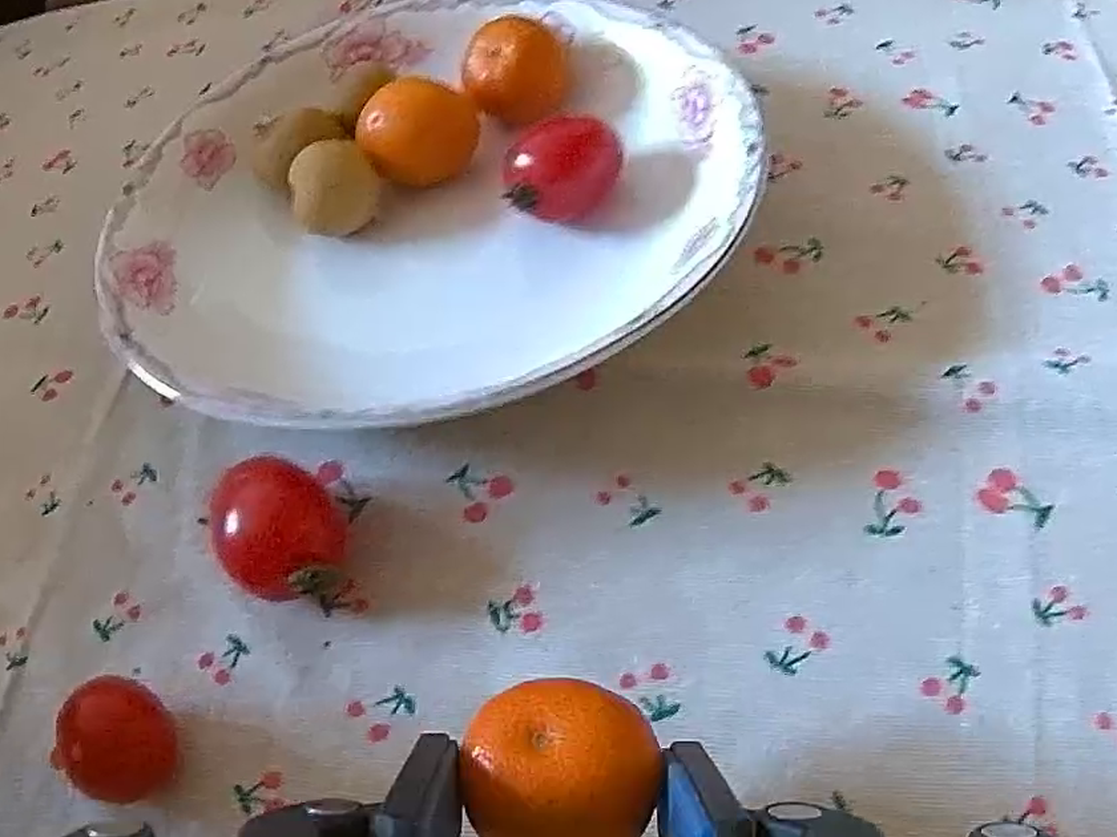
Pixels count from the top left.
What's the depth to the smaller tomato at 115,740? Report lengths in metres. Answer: 0.190 metres
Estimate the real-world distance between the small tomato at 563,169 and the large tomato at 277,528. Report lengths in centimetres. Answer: 12.1 centimetres
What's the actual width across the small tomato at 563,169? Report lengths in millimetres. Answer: 31 millimetres
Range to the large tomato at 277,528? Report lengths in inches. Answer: 8.2 inches
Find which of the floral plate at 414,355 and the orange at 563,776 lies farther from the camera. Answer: The floral plate
